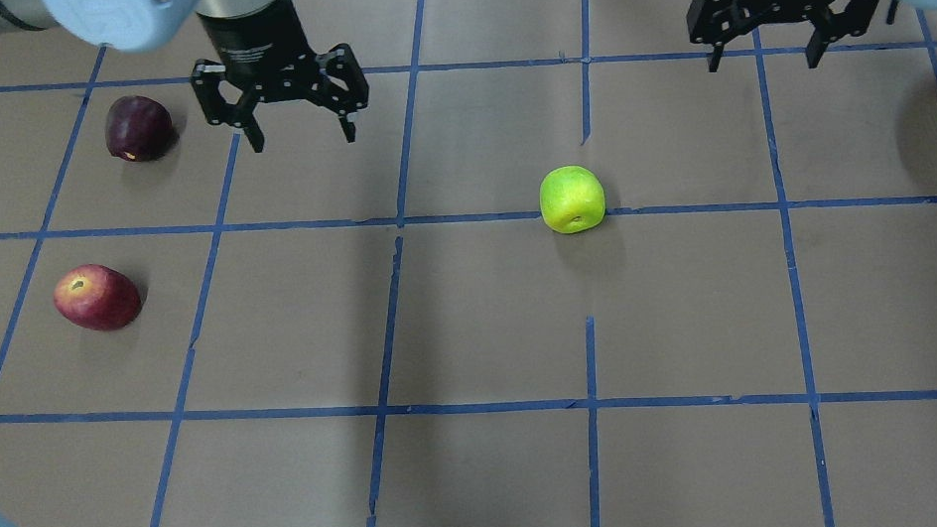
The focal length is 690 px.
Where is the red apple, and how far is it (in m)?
(91, 296), 0.802 m
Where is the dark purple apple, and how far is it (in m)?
(137, 128), 0.904 m
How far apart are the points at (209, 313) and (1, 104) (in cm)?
49.6
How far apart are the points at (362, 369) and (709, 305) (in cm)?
41.7
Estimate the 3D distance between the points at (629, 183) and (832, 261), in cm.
26.6
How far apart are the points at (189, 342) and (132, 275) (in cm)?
12.3
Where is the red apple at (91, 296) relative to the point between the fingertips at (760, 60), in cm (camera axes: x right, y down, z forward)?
-73.0, 23.5, 16.1
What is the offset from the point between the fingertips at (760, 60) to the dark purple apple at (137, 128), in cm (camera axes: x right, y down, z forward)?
-74.2, 2.7, 26.3
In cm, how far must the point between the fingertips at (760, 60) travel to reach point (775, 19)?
7.0
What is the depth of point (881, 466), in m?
0.743
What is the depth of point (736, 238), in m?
0.860
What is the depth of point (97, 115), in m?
0.985
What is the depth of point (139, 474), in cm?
77.9
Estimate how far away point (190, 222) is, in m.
0.908
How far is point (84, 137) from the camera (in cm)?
97.9
